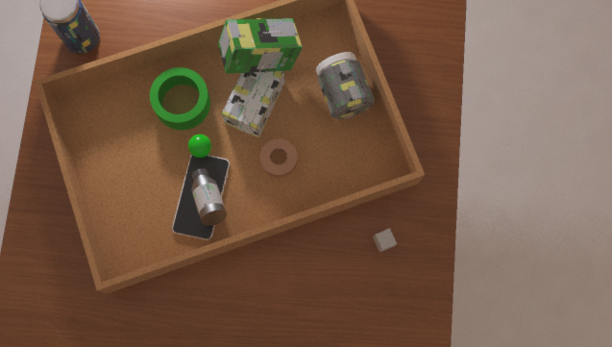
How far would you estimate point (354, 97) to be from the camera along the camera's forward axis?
1.258 meters

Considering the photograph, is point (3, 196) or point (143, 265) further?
point (3, 196)

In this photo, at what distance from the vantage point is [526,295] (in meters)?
2.004

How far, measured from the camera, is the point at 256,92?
4.195 feet

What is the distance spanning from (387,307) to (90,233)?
1.788ft

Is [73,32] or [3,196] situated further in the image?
[3,196]

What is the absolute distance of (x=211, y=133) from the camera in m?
1.324

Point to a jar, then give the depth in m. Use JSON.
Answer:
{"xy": [344, 86], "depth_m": 1.264}

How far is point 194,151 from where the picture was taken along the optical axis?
1.273 metres

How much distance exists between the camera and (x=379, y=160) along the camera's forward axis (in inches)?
51.96

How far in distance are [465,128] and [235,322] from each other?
113.0 cm

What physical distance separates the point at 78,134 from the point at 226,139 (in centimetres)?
27.9

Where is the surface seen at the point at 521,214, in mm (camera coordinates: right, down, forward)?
(627, 121, 2058)

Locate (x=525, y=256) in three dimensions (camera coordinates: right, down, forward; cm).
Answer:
(63.0, 23.8, 203.0)

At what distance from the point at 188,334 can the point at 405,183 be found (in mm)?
471

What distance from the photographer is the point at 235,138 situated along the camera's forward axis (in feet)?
4.340

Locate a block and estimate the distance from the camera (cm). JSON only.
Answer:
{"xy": [384, 239], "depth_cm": 125.0}

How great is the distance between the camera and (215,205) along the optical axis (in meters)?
1.218
